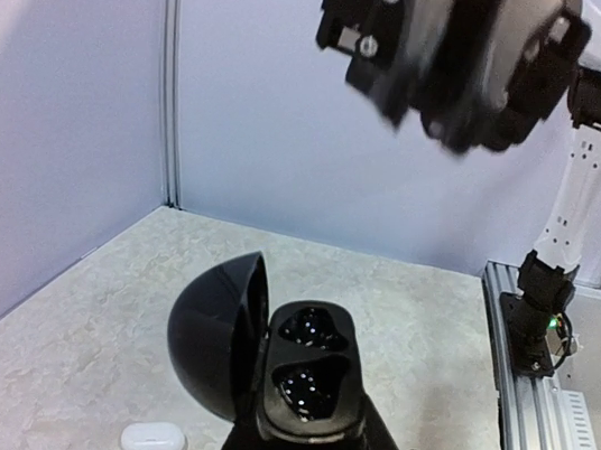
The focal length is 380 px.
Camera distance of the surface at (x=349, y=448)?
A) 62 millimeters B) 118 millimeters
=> A
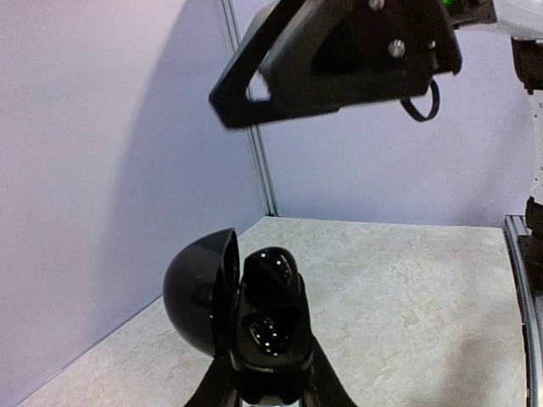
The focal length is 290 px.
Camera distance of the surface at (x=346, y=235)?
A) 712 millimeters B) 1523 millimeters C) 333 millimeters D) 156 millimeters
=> A
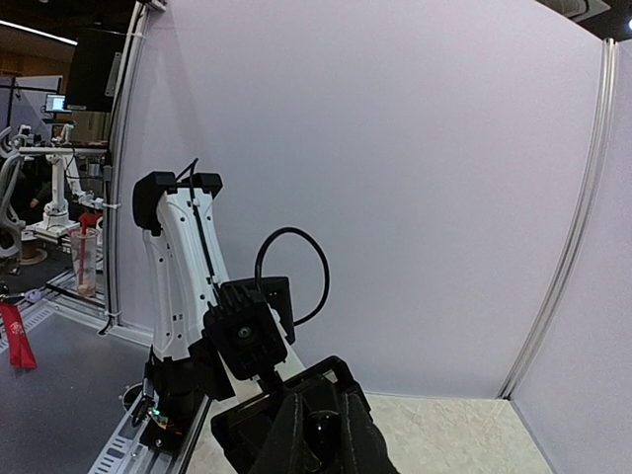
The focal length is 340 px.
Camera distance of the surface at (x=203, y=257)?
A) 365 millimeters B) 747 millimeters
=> A
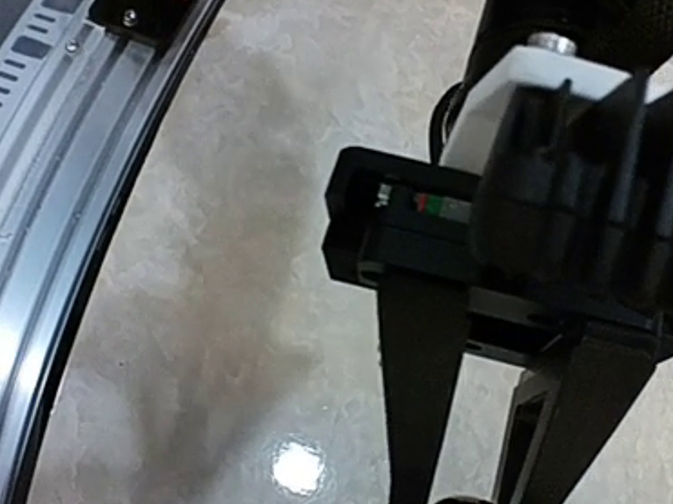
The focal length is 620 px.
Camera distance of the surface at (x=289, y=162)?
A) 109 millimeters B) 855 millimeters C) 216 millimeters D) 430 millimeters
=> D
